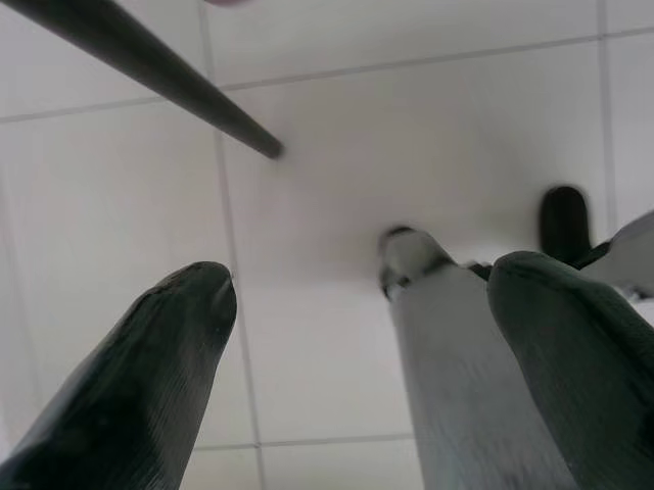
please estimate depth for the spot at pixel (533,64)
approximately 23.1 inches

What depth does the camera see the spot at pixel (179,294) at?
approximately 3.1 inches

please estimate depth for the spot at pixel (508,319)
approximately 3.7 inches

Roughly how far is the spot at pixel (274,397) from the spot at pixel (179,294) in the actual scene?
approximately 24.2 inches

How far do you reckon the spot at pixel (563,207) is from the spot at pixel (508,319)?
approximately 21.9 inches

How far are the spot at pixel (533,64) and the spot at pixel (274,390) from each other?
approximately 24.1 inches

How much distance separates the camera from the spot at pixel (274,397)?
approximately 25.5 inches

